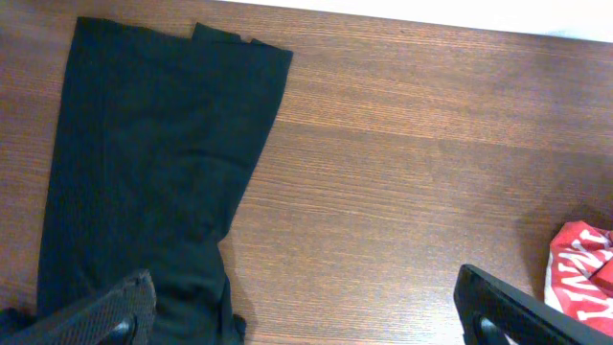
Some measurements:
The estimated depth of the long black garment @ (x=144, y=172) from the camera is 14.2 inches.
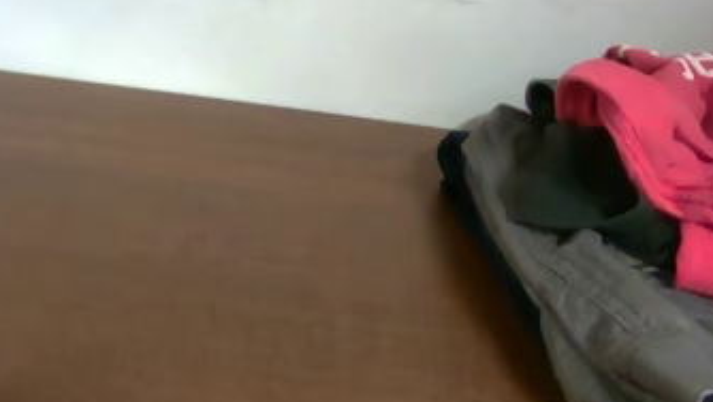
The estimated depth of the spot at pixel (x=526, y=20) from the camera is 22.9 inches.
